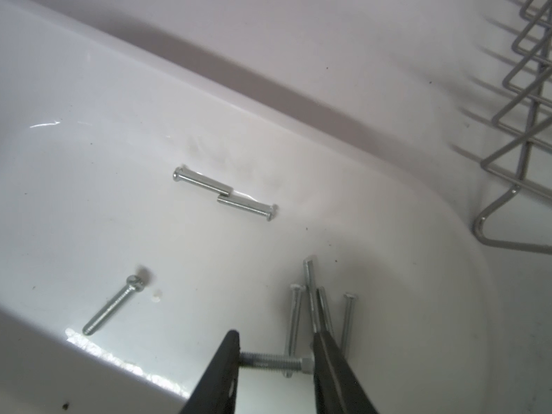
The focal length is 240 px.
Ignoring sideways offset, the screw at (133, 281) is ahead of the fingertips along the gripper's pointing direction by 3 centimeters.
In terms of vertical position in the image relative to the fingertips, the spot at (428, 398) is further down.
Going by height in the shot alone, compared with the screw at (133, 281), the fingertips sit lower.
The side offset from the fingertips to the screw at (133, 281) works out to 8 centimeters to the left.
